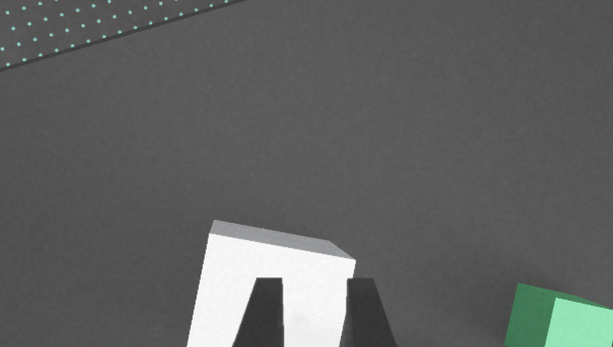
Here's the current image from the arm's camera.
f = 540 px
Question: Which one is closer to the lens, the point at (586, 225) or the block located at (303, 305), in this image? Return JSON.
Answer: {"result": "block located at (303, 305)"}

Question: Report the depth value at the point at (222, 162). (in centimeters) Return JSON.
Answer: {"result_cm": 20.7}

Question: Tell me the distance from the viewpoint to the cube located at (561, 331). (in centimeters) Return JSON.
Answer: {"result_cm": 19.9}

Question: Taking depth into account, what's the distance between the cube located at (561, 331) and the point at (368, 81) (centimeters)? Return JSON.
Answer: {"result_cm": 11.9}

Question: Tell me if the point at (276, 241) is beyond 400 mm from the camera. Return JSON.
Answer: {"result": false}

